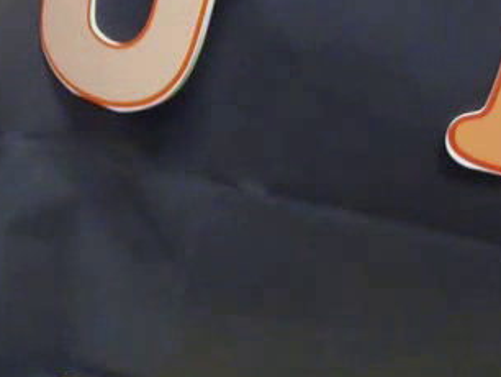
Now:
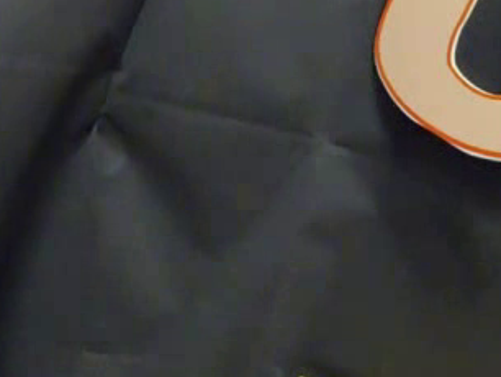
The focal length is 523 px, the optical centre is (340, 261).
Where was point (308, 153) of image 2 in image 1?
out of view
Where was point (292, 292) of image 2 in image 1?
[23, 293]
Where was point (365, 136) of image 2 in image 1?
[50, 122]
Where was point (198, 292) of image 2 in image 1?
out of view
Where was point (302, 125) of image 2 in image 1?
out of view
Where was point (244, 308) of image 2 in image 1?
out of view
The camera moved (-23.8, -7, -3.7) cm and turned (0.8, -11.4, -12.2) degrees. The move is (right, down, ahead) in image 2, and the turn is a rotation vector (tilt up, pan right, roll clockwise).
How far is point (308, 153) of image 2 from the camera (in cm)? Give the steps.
Same point in image 1: out of view, so can't triangulate
Estimated depth: about 65.0 cm
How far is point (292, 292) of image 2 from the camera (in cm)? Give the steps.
Same point in image 1: (23, 293)
Lens distortion: too large to triangulate
Estimated depth: about 74.0 cm
